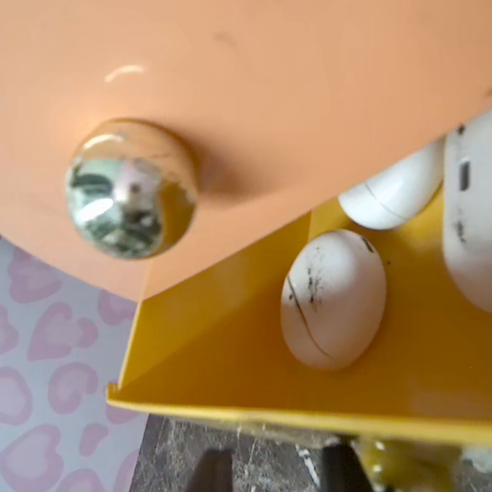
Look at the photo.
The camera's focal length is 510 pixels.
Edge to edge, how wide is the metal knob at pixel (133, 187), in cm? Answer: 1.9
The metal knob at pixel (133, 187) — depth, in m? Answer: 0.074
